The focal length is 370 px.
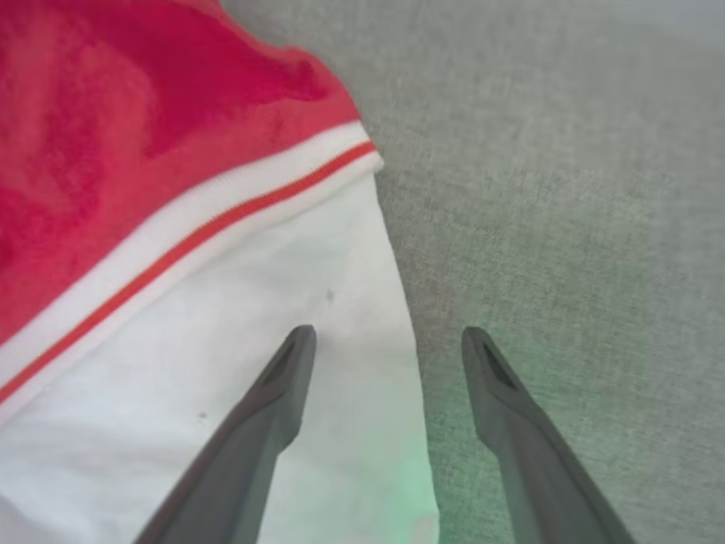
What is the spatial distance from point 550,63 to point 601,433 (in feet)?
0.425

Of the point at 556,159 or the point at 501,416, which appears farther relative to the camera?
the point at 556,159

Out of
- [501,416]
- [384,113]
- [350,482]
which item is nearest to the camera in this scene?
[501,416]

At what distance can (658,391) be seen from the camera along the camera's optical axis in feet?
0.402

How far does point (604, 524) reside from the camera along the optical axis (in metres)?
0.055

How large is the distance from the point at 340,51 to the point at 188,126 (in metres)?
0.055

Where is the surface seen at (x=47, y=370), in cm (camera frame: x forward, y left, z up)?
(10.5, 8.6, -2.7)

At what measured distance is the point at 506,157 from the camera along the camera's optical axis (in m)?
0.125

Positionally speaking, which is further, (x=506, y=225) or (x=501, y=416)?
(x=506, y=225)

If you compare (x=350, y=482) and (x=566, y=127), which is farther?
(x=566, y=127)

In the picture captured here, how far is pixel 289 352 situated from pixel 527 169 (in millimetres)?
97

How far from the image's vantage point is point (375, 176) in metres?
0.122

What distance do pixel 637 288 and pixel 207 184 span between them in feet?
0.470

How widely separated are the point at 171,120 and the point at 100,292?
53 mm

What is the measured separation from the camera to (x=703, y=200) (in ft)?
0.428

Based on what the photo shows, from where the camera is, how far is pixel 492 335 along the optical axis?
0.391ft

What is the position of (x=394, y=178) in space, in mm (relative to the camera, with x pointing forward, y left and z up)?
(122, -11, 30)

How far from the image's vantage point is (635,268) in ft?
0.410

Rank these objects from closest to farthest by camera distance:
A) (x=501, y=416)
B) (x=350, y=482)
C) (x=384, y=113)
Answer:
1. (x=501, y=416)
2. (x=350, y=482)
3. (x=384, y=113)

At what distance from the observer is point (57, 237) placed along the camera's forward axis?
10.8cm

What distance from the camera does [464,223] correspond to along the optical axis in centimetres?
12.1

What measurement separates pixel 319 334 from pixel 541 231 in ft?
0.263

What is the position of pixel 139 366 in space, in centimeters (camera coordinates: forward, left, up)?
(10.5, 6.0, -2.6)
